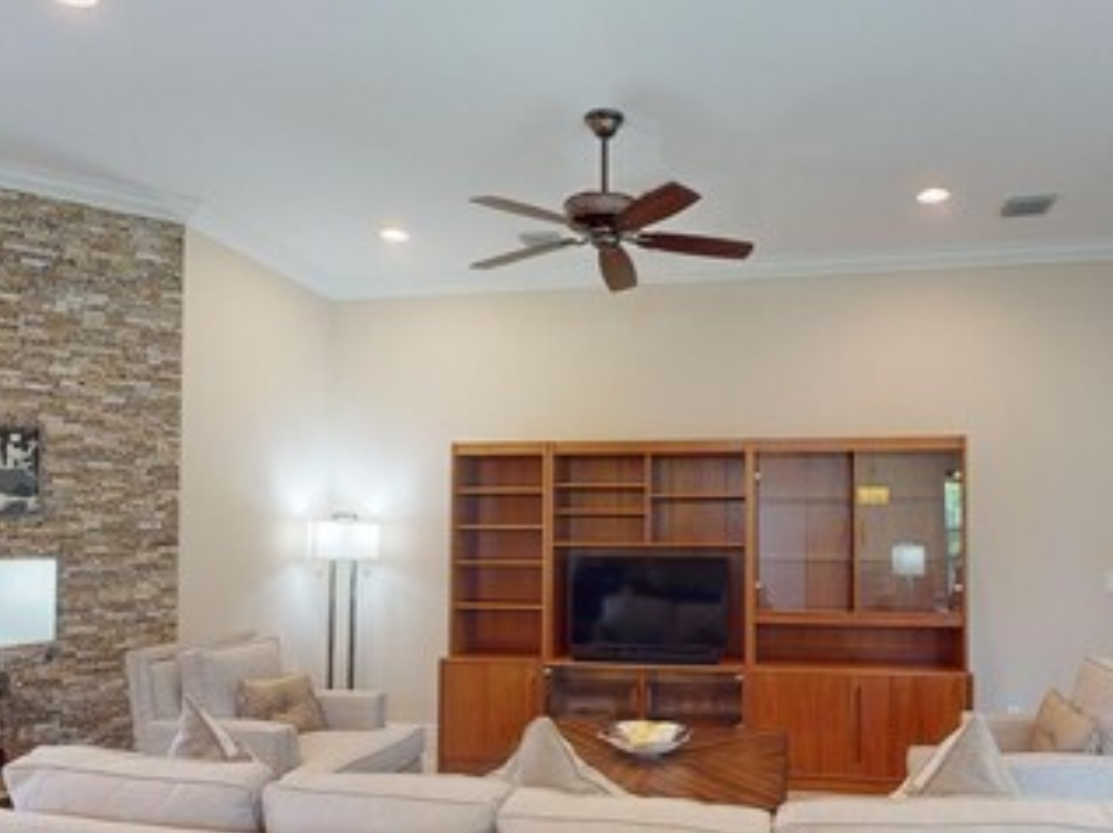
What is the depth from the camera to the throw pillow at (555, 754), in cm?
219.7
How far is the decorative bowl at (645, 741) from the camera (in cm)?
387.6
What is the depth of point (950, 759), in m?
2.352
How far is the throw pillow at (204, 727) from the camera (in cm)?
274.4
